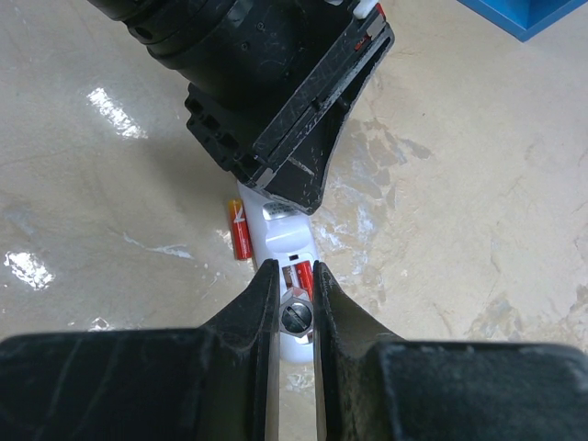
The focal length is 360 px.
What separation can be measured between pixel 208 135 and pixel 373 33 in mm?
88

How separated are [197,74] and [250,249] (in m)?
0.138

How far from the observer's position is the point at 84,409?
0.099 feet

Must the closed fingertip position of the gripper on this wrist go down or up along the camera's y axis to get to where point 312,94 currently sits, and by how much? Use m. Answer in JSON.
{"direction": "up", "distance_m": 0.073}

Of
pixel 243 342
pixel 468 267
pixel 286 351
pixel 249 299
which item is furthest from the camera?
pixel 468 267

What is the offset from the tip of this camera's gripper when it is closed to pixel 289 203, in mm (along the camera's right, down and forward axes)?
(-5, -32, 69)

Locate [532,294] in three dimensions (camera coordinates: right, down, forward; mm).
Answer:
(227, 67, 351)

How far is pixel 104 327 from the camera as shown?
226 mm

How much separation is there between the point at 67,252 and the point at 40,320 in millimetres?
43

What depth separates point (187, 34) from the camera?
0.124 meters

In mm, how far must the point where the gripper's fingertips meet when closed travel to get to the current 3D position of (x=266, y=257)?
106

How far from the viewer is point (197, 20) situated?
0.396 feet

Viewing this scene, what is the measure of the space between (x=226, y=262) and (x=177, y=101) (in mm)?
120

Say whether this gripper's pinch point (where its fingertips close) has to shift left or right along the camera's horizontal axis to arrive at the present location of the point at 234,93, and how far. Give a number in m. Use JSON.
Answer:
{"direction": "left", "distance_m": 0.027}

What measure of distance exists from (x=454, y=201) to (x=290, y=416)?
23.0 centimetres

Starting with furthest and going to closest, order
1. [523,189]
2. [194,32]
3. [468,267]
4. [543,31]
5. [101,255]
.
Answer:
[543,31]
[523,189]
[468,267]
[101,255]
[194,32]

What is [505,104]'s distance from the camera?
0.369 metres

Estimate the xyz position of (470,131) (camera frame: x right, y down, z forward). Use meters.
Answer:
(0.165, -0.092, 0.349)

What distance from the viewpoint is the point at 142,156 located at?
0.246 metres

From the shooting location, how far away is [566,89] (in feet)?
1.330

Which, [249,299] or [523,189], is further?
[523,189]

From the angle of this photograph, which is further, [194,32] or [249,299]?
[194,32]

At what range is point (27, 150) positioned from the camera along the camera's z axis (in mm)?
223

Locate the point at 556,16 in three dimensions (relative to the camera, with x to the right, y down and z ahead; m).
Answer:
(0.252, -0.207, 0.354)

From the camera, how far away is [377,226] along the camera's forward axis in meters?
0.301

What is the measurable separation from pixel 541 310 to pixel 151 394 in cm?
41.3
